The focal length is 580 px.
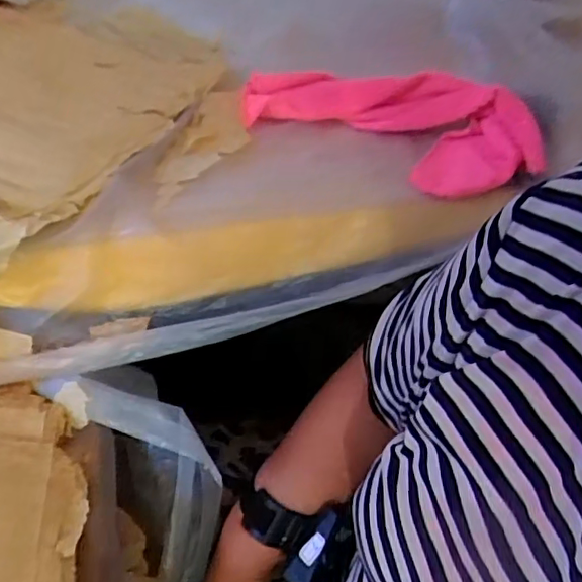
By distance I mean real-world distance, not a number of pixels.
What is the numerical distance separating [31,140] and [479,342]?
465 millimetres

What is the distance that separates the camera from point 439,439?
1.024 ft

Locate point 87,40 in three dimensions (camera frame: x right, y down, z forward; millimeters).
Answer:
(-251, -308, 720)

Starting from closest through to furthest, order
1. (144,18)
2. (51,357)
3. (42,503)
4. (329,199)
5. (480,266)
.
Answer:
(480,266) → (42,503) → (51,357) → (329,199) → (144,18)

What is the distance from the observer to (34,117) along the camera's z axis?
23.09 inches

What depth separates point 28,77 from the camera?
2.031 feet

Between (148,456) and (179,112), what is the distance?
35.7 centimetres

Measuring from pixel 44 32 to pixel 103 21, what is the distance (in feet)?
0.333

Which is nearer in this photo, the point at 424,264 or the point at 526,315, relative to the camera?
the point at 526,315

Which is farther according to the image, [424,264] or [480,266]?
[424,264]

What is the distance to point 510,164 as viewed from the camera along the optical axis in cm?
56.1

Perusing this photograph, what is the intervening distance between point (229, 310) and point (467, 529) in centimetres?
31.3

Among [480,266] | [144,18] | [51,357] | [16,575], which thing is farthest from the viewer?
[144,18]

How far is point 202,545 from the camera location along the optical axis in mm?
537

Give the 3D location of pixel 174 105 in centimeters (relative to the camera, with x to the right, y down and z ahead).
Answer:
(-12.7, -20.1, 63.3)

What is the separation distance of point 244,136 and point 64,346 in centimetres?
27.8

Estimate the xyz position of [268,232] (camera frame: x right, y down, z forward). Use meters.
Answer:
(-0.021, -0.055, 0.552)

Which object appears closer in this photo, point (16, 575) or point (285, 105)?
point (16, 575)

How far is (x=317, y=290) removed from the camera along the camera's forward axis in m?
0.552

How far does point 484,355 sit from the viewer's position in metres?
0.303

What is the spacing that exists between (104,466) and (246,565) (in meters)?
0.153

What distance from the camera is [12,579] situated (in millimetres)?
400

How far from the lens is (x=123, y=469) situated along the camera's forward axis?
55.1 centimetres
